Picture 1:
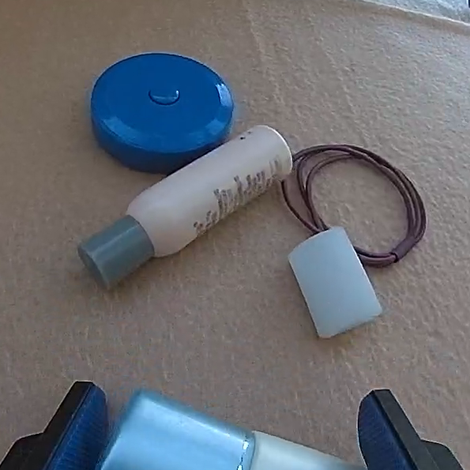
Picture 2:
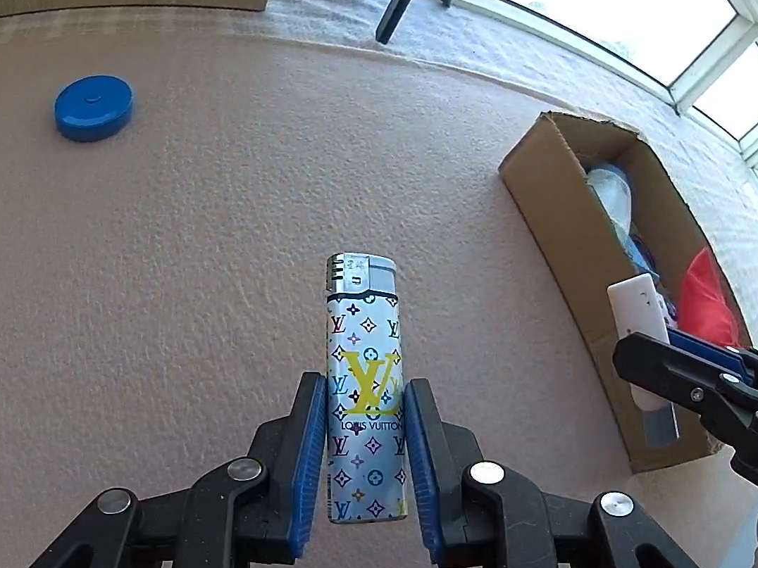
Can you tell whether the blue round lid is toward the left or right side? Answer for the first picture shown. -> left
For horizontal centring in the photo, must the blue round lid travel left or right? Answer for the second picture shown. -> right
